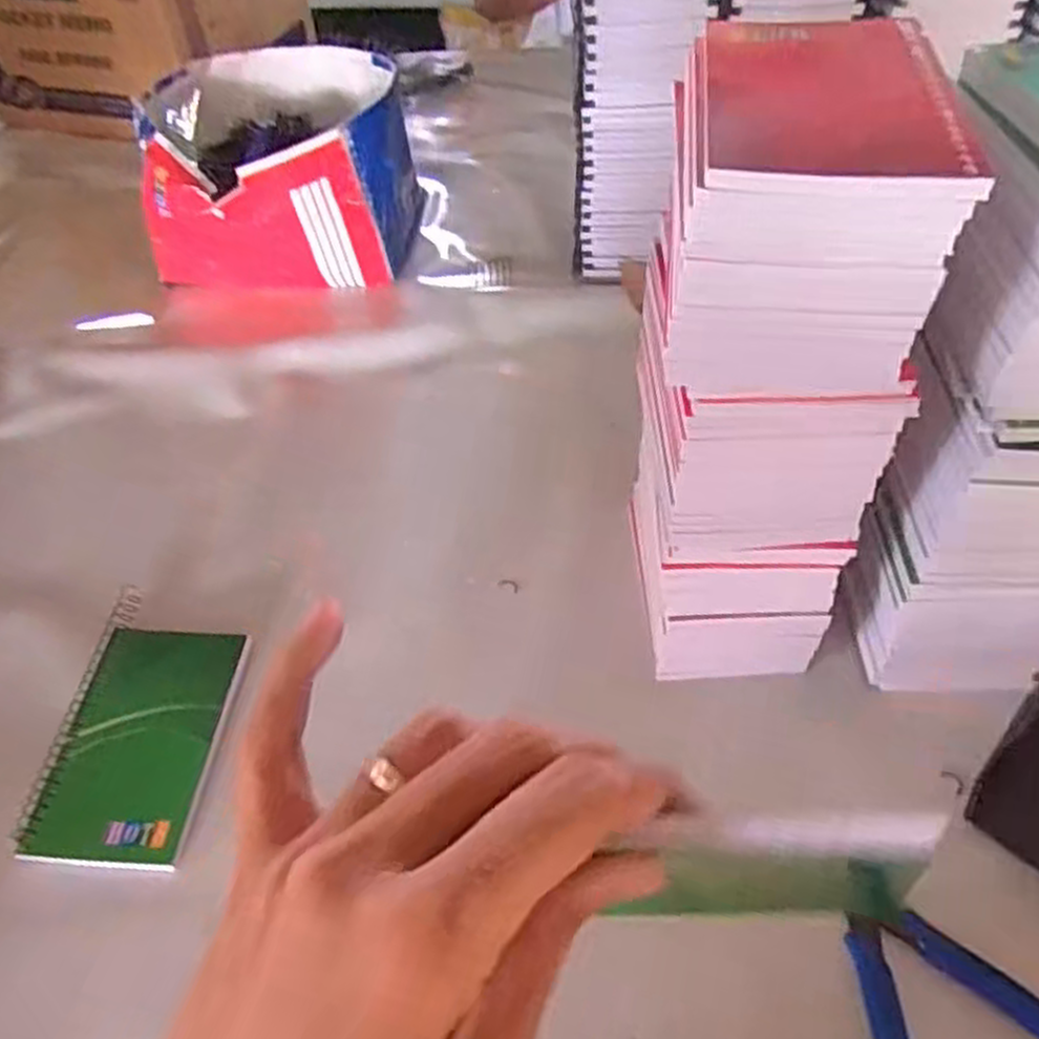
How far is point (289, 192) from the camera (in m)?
0.675
